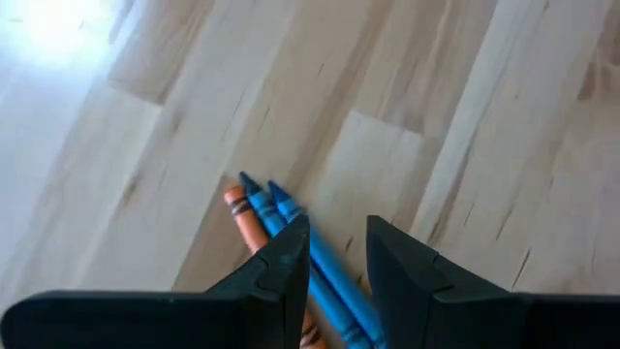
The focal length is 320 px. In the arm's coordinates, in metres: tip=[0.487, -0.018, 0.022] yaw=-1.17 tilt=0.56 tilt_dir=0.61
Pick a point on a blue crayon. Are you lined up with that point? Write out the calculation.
Blue crayon: at (345, 287)
Where the gripper would land: (344, 233)
Gap right in the picture ≈ 0.000 m
Gap up in the picture ≈ -0.022 m
Picture right, in the arm's axes = (cos(yaw), sin(yaw)) = (cos(-1.17), sin(-1.17)) = (0.390, -0.921)
Picture up, in the arm's axes = (-sin(yaw), cos(yaw)) = (0.921, 0.390)
Move = gap right · picture right + gap up · picture up = 0.000 · (0.390, -0.921) + (-0.022) · (0.921, 0.390) = (-0.020, -0.009) m
Goal = tip + move = (0.487, -0.018) + (-0.020, -0.009) = (0.467, -0.027) m
Distance to move = √((-0.020)² + (-0.009)²) = 0.022 m
Lined up (within 0.02 m)? 0.022 ≥ 0.02, so no
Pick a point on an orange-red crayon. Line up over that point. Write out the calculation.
Orange-red crayon: at (250, 228)
Where the gripper would land: (344, 233)
Gap right in the picture ≈ -0.040 m
Gap up in the picture ≈ 0.003 m
Picture right, in the arm's axes = (cos(yaw), sin(yaw)) = (cos(-1.17), sin(-1.17)) = (0.390, -0.921)
Picture up, in the arm's axes = (-sin(yaw), cos(yaw)) = (0.921, 0.390)
Move = gap right · picture right + gap up · picture up = -0.040 · (0.390, -0.921) + 0.003 · (0.921, 0.390) = (-0.013, 0.038) m
Goal = tip + move = (0.487, -0.018) + (-0.013, 0.038) = (0.474, 0.020) m
Distance to move = √((-0.013)² + 0.038²) = 0.040 m
Lined up before moving (within 0.02 m)? 0.040 ≥ 0.02, so no
